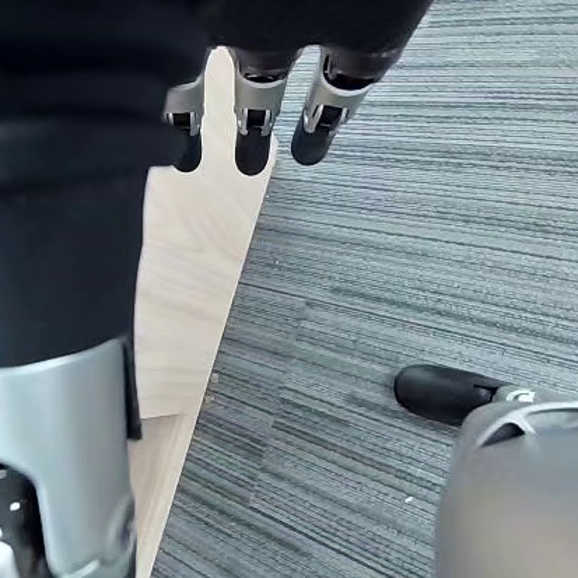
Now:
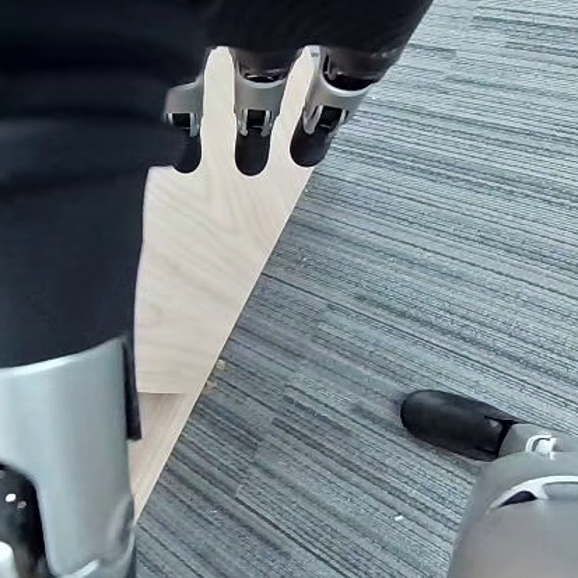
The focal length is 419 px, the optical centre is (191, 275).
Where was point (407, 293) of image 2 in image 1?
[379, 278]
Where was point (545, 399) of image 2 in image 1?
[527, 358]
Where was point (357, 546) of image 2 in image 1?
[374, 534]
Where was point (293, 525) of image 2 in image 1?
[309, 524]
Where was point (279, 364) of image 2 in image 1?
[270, 368]
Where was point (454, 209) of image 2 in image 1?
[408, 190]
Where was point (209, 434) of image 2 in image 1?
[214, 448]
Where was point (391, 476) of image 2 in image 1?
[394, 459]
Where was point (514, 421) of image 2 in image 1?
[500, 385]
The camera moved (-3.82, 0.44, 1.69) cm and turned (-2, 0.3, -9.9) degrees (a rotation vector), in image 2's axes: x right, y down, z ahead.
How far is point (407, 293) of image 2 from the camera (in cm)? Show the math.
In image 1: (379, 278)
Lens distortion: small
Without the rotation = (379, 278) rotated by (2, -0.3, 9.9) degrees = (374, 295)
Parallax in x = 374 - 407 = -33 px
Pixels from centre = 374 - 191 = 183 px
Depth = (focal length * move right - pixels from centre * move ahead) / parallax = (419 * (-3.82) - 183 * 1.69) / (-33) = (-1600.58 - 309.27) / (-33) = -1909.85 / (-33) = 57.9 cm
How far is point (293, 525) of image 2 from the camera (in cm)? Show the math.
In image 1: (309, 524)
Lens distortion: small
Without the rotation = (309, 524) rotated by (2, -0.3, 9.9) degrees = (262, 520)
Parallax in x = 262 - 293 = -31 px
Pixels from centre = 262 - 191 = 71 px
Depth = (focal length * move right - pixels from centre * move ahead) / parallax = (419 * (-3.82) - 71 * 1.69) / (-31) = (-1600.58 - 119.99) / (-31) = -1720.57 / (-31) = 55.5 cm
